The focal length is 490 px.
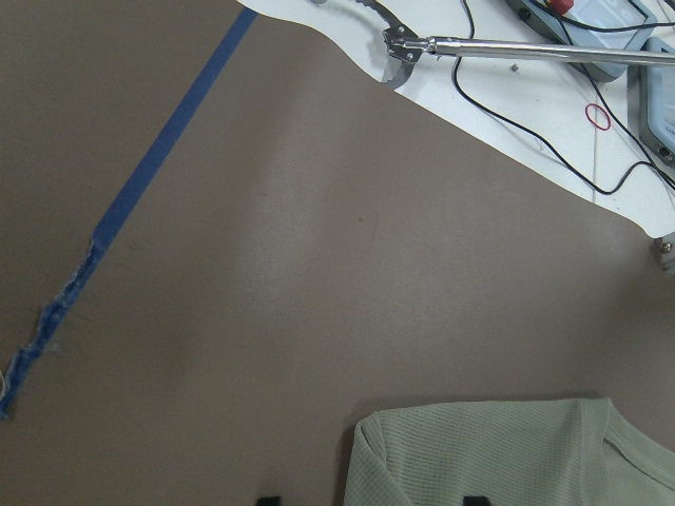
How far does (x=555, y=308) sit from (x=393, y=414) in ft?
0.491

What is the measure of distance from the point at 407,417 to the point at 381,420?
0.051ft

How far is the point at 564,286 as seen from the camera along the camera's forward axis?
34.8 centimetres

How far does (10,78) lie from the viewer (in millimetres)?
252

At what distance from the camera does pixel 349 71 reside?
34.8 centimetres

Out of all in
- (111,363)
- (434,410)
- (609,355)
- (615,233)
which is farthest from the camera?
(615,233)

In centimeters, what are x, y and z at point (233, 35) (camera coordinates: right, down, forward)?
(-6.8, -14.4, 32.1)

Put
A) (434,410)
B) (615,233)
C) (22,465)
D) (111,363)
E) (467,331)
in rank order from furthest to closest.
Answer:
1. (615,233)
2. (467,331)
3. (434,410)
4. (111,363)
5. (22,465)

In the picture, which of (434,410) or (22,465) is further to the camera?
(434,410)

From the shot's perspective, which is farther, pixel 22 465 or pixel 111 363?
pixel 111 363

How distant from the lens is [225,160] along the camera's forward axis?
0.282 metres

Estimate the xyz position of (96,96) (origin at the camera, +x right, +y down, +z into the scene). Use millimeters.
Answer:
(-131, -87, 267)

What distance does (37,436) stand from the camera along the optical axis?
198 mm

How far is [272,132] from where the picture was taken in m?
0.303

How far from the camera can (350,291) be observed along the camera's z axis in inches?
11.02

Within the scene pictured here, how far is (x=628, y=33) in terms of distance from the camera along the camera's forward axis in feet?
2.319

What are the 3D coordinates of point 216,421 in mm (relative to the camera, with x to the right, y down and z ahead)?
(-56, 76, 226)

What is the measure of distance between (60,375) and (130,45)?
0.192 m

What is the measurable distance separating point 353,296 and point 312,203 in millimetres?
61

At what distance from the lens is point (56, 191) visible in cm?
23.9

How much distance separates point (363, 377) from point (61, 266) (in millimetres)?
158

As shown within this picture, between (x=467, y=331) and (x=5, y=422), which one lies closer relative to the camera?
(x=5, y=422)
